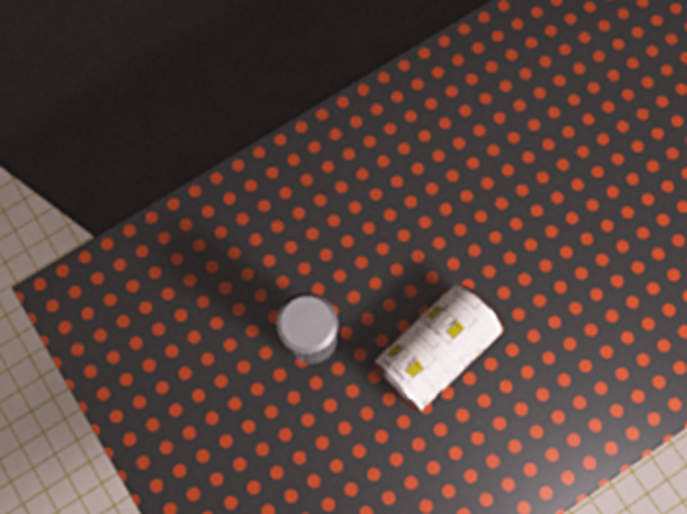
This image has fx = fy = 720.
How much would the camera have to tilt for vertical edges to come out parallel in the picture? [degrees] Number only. 77
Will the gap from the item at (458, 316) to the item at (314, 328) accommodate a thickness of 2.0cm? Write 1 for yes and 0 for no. 1
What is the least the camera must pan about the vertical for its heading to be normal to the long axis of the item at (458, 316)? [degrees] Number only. 43
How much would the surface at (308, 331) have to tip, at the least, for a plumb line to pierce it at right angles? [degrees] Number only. 0
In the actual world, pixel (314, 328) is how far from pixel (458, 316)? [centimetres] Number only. 15.5
